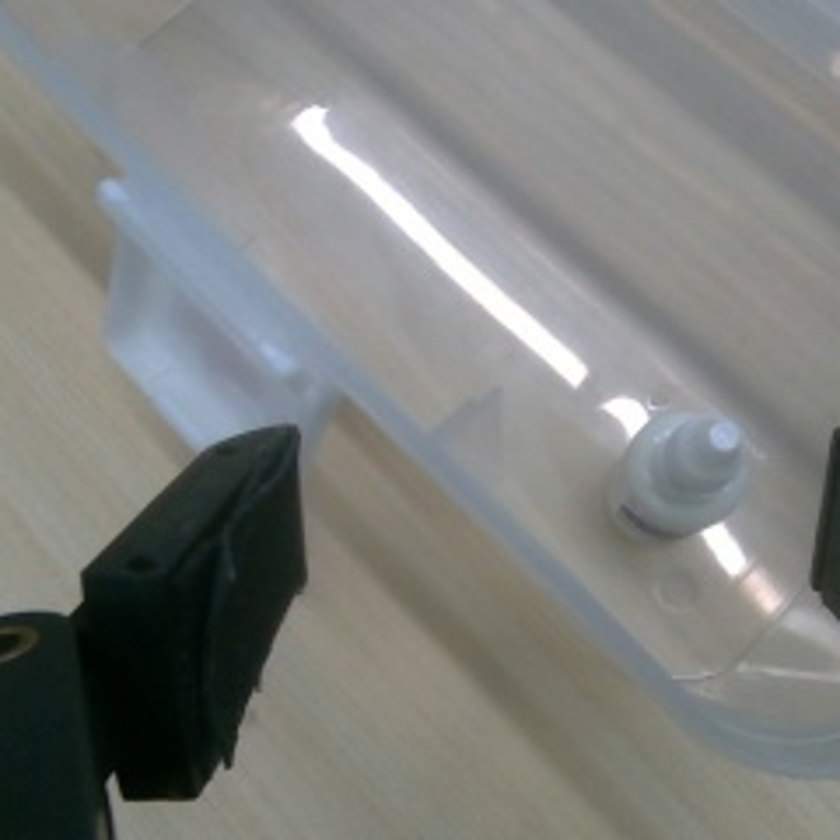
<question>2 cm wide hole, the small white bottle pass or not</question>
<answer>No.</answer>
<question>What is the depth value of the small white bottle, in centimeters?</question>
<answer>17.6</answer>
